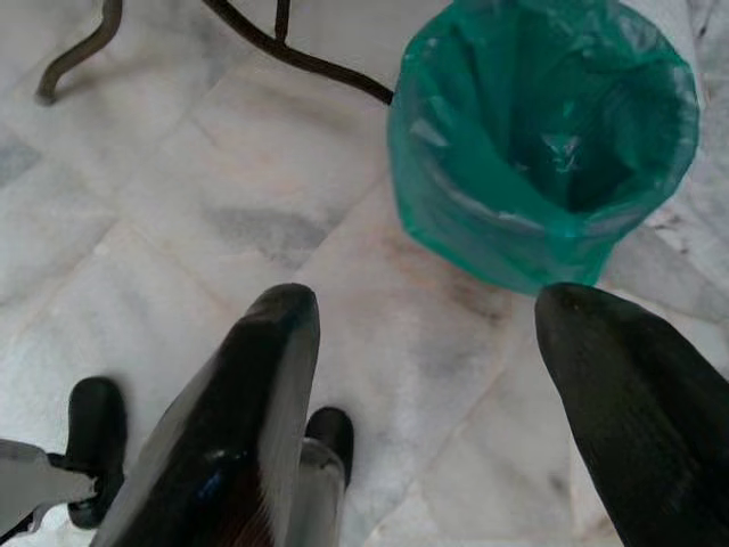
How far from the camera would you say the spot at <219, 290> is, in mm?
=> About 671 mm from the camera.
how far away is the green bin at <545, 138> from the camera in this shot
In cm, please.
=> 56.0 cm or so.
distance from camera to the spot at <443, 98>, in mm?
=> It's roughly 430 mm from the lens.
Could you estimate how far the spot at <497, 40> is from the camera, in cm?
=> Its depth is about 45.8 cm.
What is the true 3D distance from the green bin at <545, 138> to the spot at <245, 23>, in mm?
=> Close to 396 mm.
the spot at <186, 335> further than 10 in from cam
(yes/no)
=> Yes.
